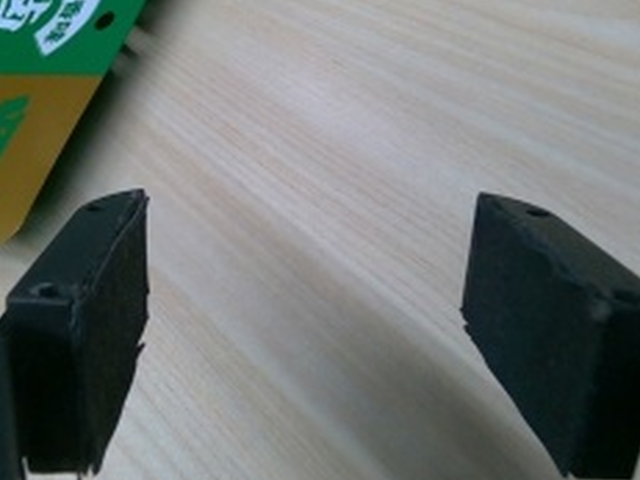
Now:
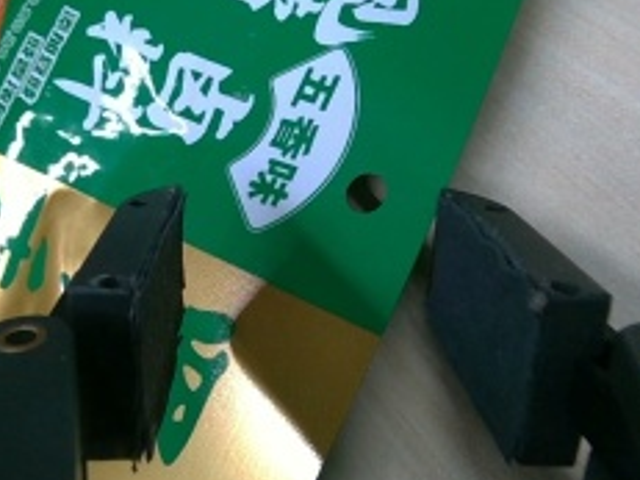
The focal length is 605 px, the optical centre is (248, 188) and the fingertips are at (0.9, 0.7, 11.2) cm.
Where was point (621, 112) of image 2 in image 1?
out of view
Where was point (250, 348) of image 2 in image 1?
[37, 107]
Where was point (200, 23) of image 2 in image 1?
out of view
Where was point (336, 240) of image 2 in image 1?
[87, 44]
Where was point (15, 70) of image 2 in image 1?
out of view
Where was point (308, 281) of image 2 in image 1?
[70, 66]
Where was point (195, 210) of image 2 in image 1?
[13, 59]
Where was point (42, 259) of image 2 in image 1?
out of view
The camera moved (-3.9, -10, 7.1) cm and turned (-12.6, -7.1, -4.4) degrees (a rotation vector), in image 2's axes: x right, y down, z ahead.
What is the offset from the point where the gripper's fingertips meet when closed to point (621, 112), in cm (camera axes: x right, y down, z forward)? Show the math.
In image 1: out of view, so can't triangulate
Depth ~ 11.3 cm
Right of the camera = (x - centre x) * depth / focal length = (621 - 248) * 11.3 / 605 = 7.0 cm
Down from the camera = (y - centre y) * depth / focal length = (112 - 188) * 11.3 / 605 = -1.4 cm
Offset = (right, down, depth) - fingertips = (7.0, -1.4, 11.3) - (0.9, 0.7, 11.2) = (6.1, -2.1, 0.1) cm
If I closed now, would that point be between the fingertips? no
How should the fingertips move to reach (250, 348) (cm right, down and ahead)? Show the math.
In image 1: (37, 107)
Lens distortion: small
Corrected for the turn = (37, 107) rotated by (12.6, 7.1, 4.4) degrees = (121, -43)
Shift in y = -43 - 348 = -391 px
Pixels from centre = -43 - 188 = -231 px
Depth = (focal length * move down - pixels from centre * move ahead) / shift = (605 * (-10) - (-231) * 7.1) / (-391) = (-6050 - (-1640.1)) / (-391) = -4409.9 / (-391) = 11.3 cm
Right of the camera = (x - centre x) * depth / focal length = (250 - 248) * 11.3 / 605 = 0.0 cm
Down from the camera = (y - centre y) * depth / focal length = (348 - 188) * 11.3 / 605 = 3.0 cm
Offset = (right, down, depth) - fingertips = (0.0, 3.0, 11.3) - (0.9, 0.7, 11.2) = (-0.9, 2.3, 0.1) cm
If I closed now, would that point be between the fingertips? no
